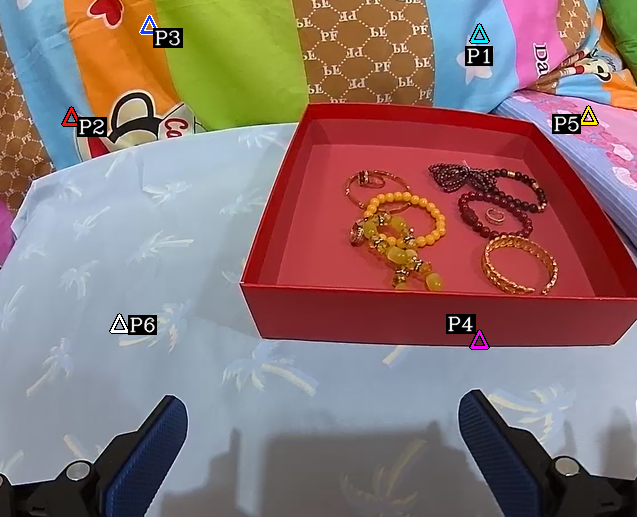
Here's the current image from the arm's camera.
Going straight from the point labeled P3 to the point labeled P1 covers 37cm.
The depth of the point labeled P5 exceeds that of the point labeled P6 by 14cm.
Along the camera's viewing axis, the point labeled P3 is 28cm out.
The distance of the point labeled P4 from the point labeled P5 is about 43cm.
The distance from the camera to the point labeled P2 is 34cm.
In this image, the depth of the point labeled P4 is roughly 18cm.
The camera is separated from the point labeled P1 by 32cm.
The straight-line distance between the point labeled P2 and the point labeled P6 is 31cm.
